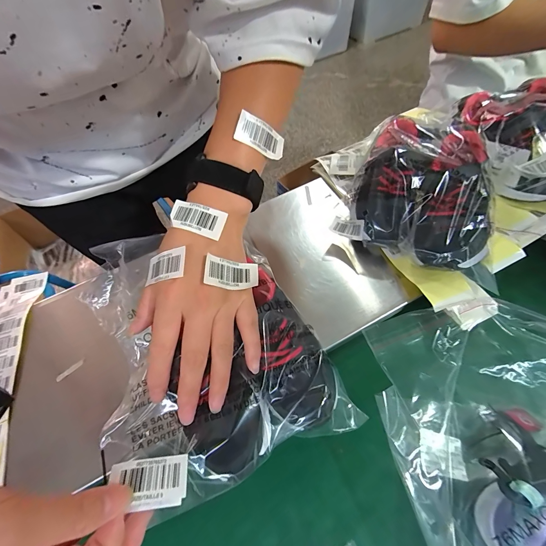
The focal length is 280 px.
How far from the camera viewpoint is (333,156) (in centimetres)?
46.3

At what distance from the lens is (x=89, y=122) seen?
318 millimetres

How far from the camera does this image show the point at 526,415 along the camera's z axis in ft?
0.843

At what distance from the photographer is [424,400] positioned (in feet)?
0.827

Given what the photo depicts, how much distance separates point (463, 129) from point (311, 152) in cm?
139.3

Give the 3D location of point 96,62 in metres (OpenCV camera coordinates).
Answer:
(-0.138, -0.165, 0.221)

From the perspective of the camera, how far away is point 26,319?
0.361 m

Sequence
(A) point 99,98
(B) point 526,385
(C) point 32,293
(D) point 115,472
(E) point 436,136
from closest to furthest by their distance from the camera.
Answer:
1. (D) point 115,472
2. (B) point 526,385
3. (A) point 99,98
4. (E) point 436,136
5. (C) point 32,293

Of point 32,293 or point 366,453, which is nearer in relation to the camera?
point 366,453

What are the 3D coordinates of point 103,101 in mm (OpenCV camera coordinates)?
(-185, -187, 307)

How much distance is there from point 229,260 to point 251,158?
9.8 centimetres

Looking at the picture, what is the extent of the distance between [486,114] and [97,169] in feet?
1.682

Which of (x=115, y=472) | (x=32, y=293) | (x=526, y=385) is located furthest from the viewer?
(x=32, y=293)

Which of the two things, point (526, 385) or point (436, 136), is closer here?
point (526, 385)

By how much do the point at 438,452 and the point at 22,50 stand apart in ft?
1.497

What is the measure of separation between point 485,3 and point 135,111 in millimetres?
508

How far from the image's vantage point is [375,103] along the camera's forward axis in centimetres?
169.8

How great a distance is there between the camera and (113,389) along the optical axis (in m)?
0.540

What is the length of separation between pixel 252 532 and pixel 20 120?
0.467 meters

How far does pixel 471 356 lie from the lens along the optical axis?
280 millimetres

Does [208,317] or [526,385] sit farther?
[526,385]

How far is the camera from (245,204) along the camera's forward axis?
0.253 metres

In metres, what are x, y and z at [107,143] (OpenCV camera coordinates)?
(-0.207, -0.162, 0.354)
